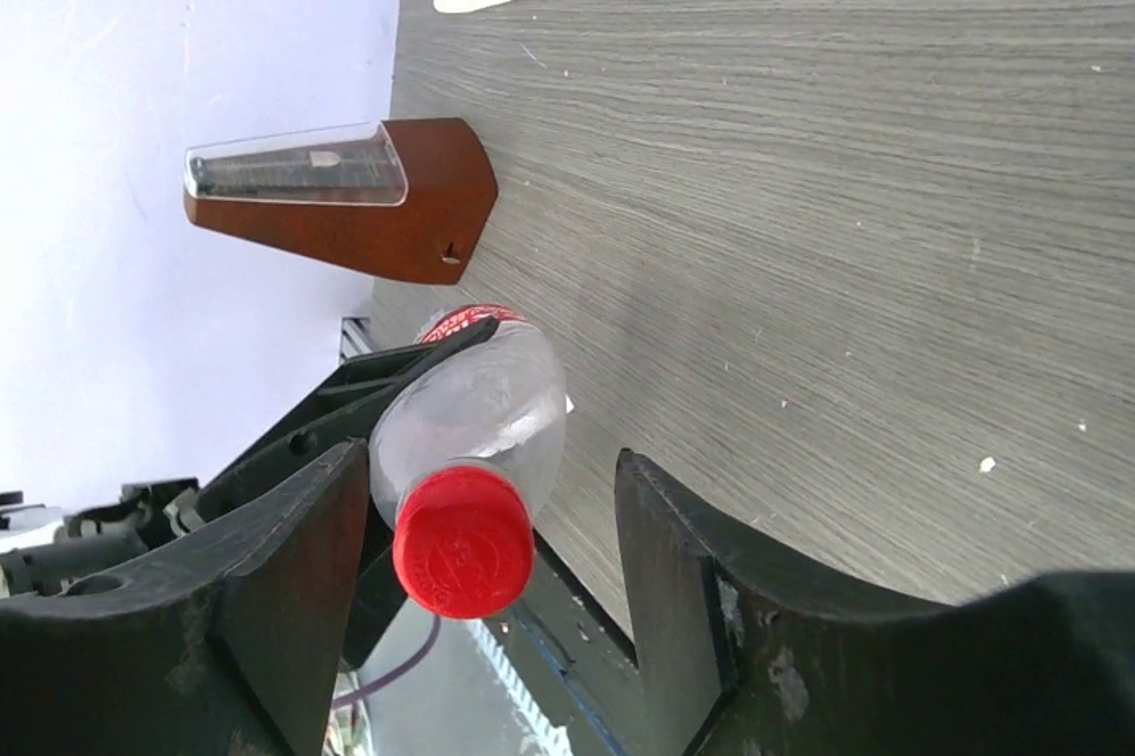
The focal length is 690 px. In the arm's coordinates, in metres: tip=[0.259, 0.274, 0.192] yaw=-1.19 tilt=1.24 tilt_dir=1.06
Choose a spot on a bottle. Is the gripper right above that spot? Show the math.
Bottle: at (467, 436)
Going straight down, the gripper lands at: (944, 421)
Offset right in the picture ≈ -0.052 m
Offset up in the picture ≈ -0.002 m
Picture right, in the arm's axes = (cos(yaw), sin(yaw)) = (cos(-1.19), sin(-1.19)) = (0.372, -0.928)
Picture up, in the arm's axes = (-sin(yaw), cos(yaw)) = (0.928, 0.372)
Move = offset right × picture right + offset up × picture up = -0.052 × (0.372, -0.928) + (-0.002) × (0.928, 0.372) = (-0.021, 0.048) m
Goal = tip + move = (0.259, 0.274) + (-0.021, 0.048) = (0.238, 0.322) m
Length of the move = √((-0.021)² + 0.048²) = 0.052 m
Lined up (within 0.02 m)? 0.052 ≥ 0.02, so no
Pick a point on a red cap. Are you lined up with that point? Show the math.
Red cap: at (462, 553)
Going straight down, the gripper lands at: (944, 421)
Offset right in the picture ≈ -0.001 m
Offset up in the picture ≈ -0.020 m
Picture right, in the arm's axes = (cos(yaw), sin(yaw)) = (cos(-1.19), sin(-1.19)) = (0.372, -0.928)
Picture up, in the arm's axes = (-sin(yaw), cos(yaw)) = (0.928, 0.372)
Move = offset right × picture right + offset up × picture up = -0.001 × (0.372, -0.928) + (-0.020) × (0.928, 0.372) = (-0.019, -0.007) m
Goal = tip + move = (0.259, 0.274) + (-0.019, -0.007) = (0.240, 0.267) m
Length of the move = √((-0.019)² + (-0.007)²) = 0.02025 m
Lined up (within 0.02 m)? 0.02025 ≥ 0.02, so no
